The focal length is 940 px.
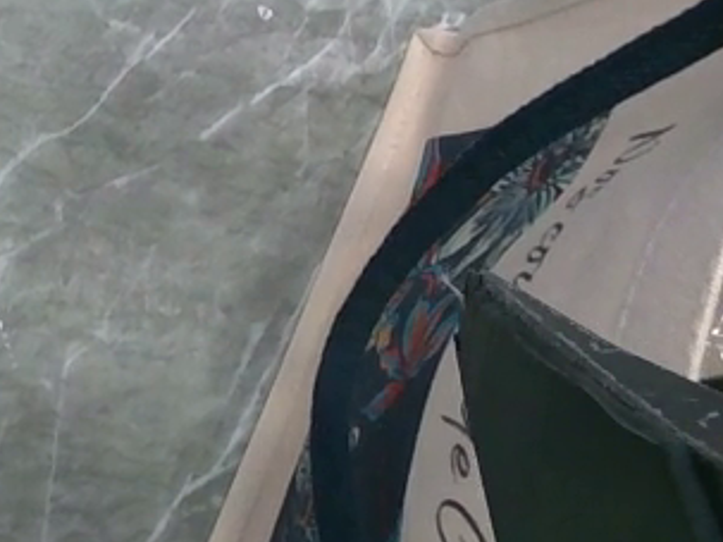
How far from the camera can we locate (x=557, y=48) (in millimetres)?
358

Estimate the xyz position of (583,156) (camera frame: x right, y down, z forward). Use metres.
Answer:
(0.058, -0.031, 0.255)

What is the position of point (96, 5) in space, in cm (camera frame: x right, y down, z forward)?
(-11.1, -11.2, 37.6)

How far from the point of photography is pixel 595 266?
22.4cm

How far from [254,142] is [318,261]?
0.06 metres

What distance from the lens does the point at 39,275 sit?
366 mm

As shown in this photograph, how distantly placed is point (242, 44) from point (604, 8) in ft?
0.51

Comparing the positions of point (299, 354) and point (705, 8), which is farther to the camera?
point (299, 354)

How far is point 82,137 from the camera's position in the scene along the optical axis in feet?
1.23

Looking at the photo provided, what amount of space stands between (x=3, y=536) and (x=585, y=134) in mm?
264

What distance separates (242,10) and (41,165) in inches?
4.53

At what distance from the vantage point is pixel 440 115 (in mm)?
428

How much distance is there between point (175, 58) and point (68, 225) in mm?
87

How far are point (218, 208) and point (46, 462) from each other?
12.6cm

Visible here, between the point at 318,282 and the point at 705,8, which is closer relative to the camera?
the point at 705,8

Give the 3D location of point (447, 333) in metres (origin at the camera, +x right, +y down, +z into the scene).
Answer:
(0.022, 0.016, 0.257)

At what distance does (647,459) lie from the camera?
0.09 meters

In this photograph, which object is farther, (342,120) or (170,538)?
(342,120)

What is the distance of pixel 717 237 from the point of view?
0.20 meters

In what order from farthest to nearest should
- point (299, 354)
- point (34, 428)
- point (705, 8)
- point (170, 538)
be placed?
point (299, 354) > point (170, 538) > point (34, 428) > point (705, 8)

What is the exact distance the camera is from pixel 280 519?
14.56 inches

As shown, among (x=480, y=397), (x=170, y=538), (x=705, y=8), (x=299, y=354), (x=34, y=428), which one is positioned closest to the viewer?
(x=480, y=397)

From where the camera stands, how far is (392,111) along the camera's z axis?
1.448 feet
